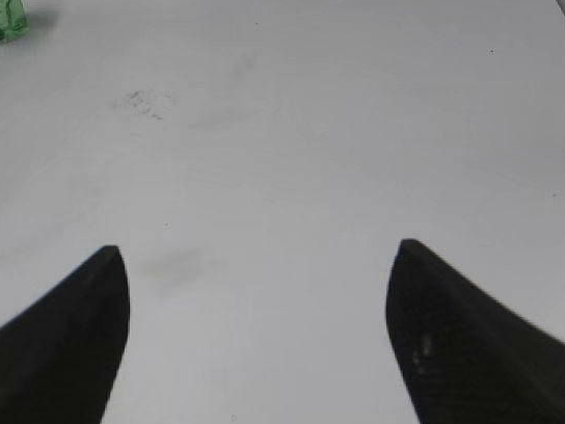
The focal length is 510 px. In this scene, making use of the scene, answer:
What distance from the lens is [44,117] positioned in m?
0.47

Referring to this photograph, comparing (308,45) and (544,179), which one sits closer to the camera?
(544,179)

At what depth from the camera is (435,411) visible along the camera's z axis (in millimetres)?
103

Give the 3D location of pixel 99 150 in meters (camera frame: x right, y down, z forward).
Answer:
(-0.162, -0.055, 0.445)

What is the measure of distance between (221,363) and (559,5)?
1.631 ft

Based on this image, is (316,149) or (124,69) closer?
(316,149)

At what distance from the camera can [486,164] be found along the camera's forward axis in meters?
0.42

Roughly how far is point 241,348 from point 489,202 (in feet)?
0.71

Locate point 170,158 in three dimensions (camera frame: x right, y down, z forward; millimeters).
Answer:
(-97, -46, 436)

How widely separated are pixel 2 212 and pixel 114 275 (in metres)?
0.36

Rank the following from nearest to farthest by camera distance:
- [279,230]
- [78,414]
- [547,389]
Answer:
[547,389], [78,414], [279,230]

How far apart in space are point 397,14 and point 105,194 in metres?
0.35

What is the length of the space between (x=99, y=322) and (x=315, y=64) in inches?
17.17

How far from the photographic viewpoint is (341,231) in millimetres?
389

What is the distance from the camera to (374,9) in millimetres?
541

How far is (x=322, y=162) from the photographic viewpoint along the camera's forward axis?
42.7 cm

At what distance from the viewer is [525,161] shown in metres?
0.42

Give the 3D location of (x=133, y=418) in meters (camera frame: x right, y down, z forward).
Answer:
(-0.092, 0.126, 0.322)

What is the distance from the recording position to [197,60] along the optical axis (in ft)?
1.67

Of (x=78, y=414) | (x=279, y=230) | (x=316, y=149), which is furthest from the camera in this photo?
(x=316, y=149)

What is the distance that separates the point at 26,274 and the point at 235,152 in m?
0.19

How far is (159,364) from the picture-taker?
1.112 feet
